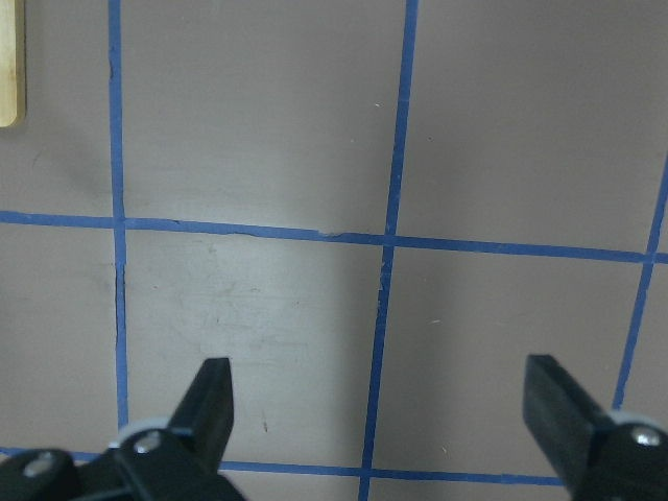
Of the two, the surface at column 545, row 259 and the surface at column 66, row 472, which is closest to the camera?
The surface at column 66, row 472

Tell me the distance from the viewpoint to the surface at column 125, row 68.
Approximately 40.8 cm

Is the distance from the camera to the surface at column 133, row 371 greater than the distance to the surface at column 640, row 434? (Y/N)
Y

